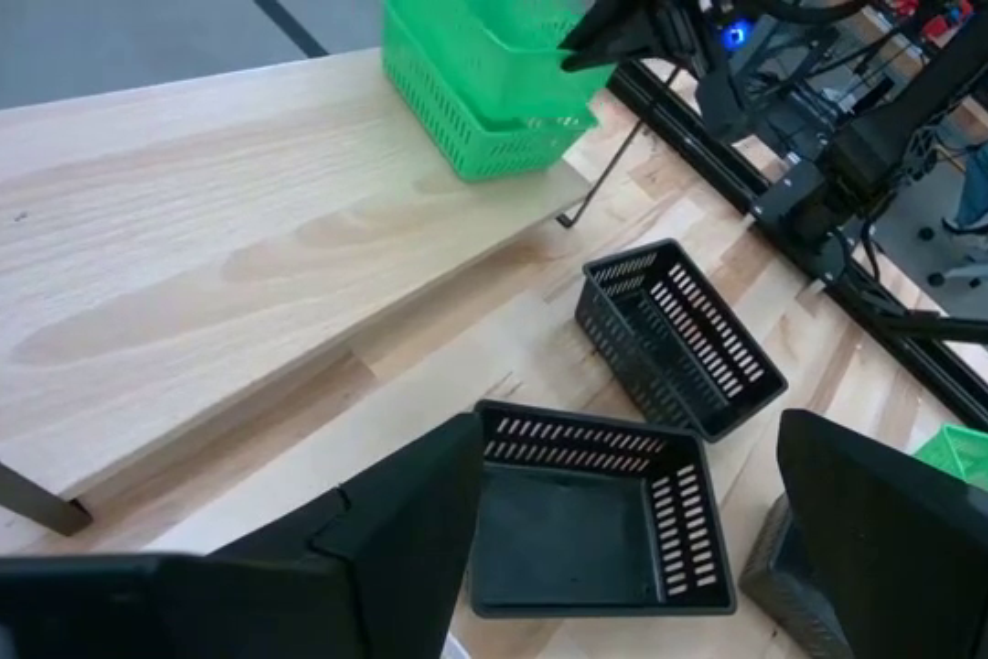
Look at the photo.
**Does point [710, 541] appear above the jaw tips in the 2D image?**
Nope.

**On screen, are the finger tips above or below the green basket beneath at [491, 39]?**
Below.

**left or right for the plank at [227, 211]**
left

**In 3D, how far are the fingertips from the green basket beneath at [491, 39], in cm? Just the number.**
32.2

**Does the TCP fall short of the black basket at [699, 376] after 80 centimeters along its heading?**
Nope.

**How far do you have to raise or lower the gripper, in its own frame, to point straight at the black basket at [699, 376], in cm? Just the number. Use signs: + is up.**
-14.8

